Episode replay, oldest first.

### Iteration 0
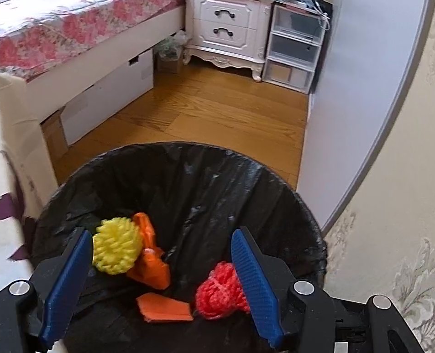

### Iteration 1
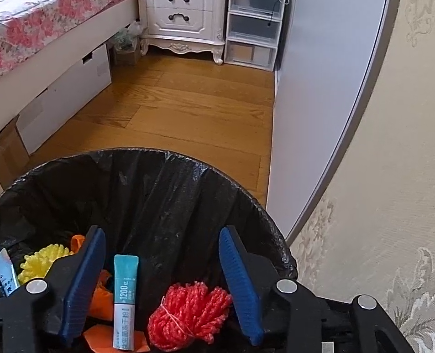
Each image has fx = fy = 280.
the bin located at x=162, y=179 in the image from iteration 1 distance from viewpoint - 26.3 cm
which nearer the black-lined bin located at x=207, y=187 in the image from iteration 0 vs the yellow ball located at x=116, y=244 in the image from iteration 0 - the yellow ball
